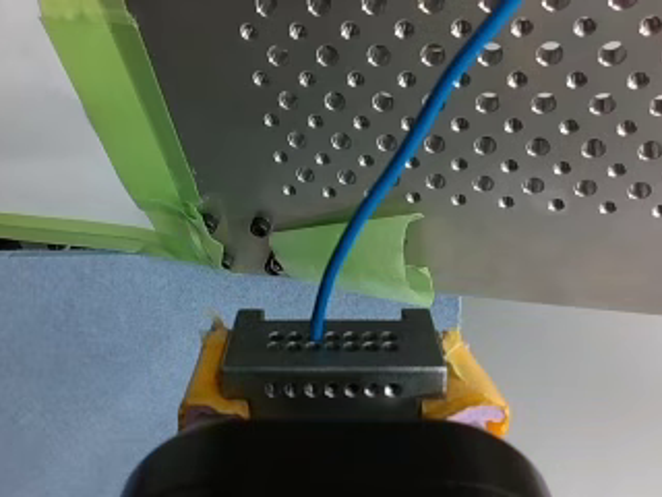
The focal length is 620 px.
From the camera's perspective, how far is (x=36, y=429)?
0.505 meters

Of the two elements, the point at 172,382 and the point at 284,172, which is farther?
the point at 172,382

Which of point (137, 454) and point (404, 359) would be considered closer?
point (404, 359)

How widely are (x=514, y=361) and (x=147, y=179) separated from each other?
0.241m

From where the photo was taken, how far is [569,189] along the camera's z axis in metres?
0.264

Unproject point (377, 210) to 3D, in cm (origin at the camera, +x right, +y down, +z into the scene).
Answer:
(2.2, -1.8, 30.0)

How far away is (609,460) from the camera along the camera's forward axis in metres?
0.437

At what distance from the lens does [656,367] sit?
1.153 feet

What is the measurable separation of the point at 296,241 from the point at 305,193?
3.2 cm

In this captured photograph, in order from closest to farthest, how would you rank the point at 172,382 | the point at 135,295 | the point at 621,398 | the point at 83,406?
the point at 621,398 → the point at 135,295 → the point at 172,382 → the point at 83,406

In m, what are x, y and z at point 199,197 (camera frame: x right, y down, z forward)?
(-0.069, -0.026, 0.325)

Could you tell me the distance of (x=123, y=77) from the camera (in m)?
0.277

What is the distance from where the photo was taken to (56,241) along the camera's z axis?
1.293ft

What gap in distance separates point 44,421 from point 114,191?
0.842ft

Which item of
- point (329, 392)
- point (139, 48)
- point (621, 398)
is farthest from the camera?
point (621, 398)

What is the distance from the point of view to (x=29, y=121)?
12.42 inches

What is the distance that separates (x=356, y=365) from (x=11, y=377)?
445 mm

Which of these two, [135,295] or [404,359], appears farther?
[135,295]

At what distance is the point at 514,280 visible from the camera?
0.313 meters

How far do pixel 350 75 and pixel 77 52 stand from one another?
121mm

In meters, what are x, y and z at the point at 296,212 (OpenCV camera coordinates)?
(-0.017, -0.018, 0.313)

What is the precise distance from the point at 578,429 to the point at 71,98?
0.366 metres

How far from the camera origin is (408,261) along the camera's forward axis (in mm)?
323
